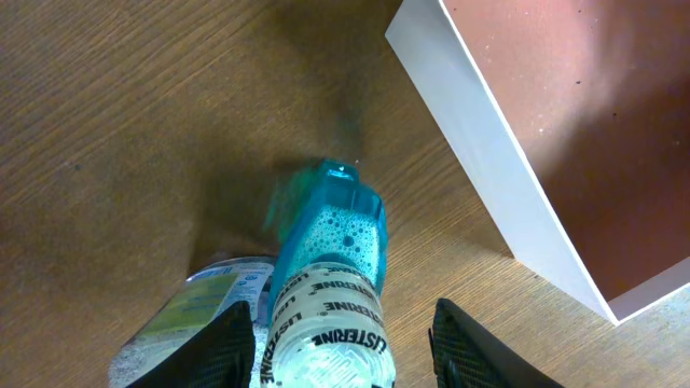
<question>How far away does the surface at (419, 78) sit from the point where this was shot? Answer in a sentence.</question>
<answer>In this image, the depth of the surface at (419, 78) is roughly 0.218 m.</answer>
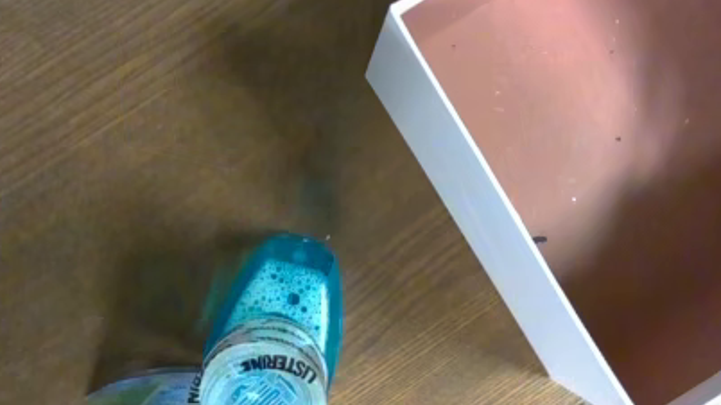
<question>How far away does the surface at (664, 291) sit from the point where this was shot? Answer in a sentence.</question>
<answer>In this image, the depth of the surface at (664, 291) is roughly 0.311 m.</answer>
